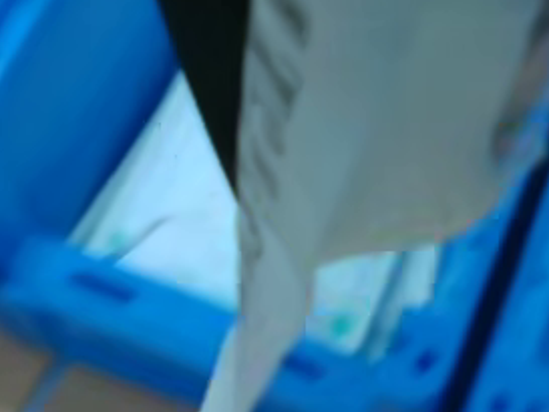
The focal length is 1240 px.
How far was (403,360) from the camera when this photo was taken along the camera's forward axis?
29.7 centimetres

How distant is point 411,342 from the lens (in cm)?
29.9

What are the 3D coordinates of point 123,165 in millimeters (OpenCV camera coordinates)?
(-52, -14, 434)

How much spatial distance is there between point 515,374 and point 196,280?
10.9 cm

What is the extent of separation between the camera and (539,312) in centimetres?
30.2

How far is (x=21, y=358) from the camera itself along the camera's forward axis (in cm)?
41.5

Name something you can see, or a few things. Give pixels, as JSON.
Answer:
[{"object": "cotton packet", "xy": [356, 79]}]

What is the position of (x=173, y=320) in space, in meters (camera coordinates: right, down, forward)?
(-0.029, 0.033, 0.358)

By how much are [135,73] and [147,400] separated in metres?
0.11

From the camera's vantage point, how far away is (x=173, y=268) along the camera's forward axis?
1.210 ft

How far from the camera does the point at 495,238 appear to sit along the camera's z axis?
308 millimetres

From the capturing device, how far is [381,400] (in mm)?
301

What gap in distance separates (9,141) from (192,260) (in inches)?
2.48

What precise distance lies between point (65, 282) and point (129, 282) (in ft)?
0.06

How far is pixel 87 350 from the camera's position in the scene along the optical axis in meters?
0.39
